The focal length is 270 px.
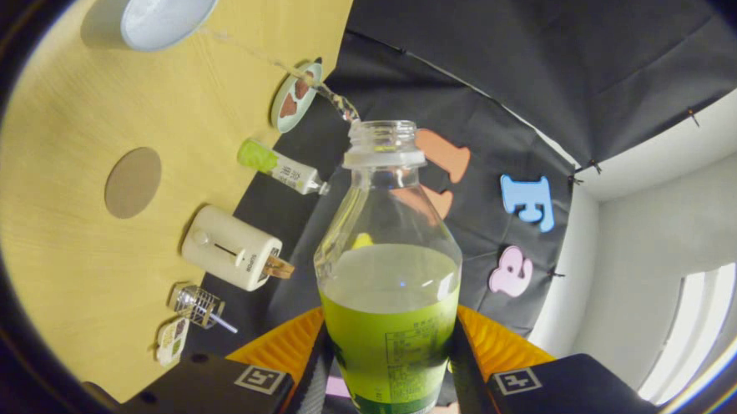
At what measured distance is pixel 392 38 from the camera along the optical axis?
2.790 ft

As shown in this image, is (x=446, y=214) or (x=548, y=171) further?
(x=548, y=171)

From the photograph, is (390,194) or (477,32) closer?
(390,194)

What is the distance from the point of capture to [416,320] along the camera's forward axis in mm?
91

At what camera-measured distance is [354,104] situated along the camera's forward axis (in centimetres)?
85.2

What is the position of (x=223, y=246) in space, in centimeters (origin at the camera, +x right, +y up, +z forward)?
(-27.5, -8.6, 44.8)

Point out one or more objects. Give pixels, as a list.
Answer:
- table (78, 243)
- window (696, 335)

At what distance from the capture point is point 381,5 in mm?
707

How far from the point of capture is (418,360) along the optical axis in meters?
0.098

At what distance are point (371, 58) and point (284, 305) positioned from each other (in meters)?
1.044

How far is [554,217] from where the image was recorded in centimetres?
111.3

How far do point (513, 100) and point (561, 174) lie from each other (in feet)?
1.819

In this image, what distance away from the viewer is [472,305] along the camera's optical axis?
958 millimetres

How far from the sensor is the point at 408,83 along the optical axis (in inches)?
35.66

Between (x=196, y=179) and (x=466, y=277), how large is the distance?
95.2 centimetres

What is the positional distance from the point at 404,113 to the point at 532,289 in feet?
3.528

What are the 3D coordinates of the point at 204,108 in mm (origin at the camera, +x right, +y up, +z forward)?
(-262, 171, 334)

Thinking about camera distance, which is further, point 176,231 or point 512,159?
point 512,159
